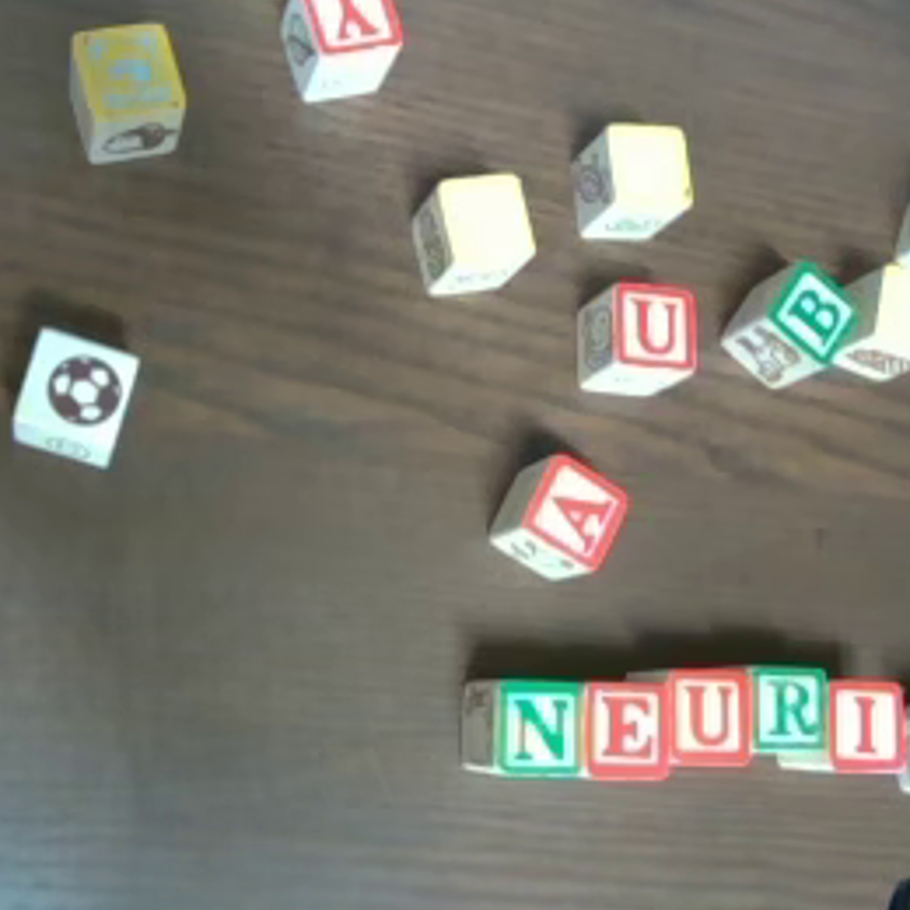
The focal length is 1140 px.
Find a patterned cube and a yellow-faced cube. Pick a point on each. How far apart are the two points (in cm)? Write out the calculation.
Patterned cube: pixel (642, 316), depth: about 38.7 cm
Yellow-faced cube: pixel (127, 92), depth: about 35.5 cm
Gap in the image plane: about 18.1 cm
Depth gap = 38.7 - 35.5 = 3.2 cm
Straight-line distance = sqrt(gap in the image plane^2 + depth gap^2) = sqrt(18.1^2 + 3.2^2) = 18.4 cm
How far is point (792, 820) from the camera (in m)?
0.41
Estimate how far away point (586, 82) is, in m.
0.43
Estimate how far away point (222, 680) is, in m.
0.36
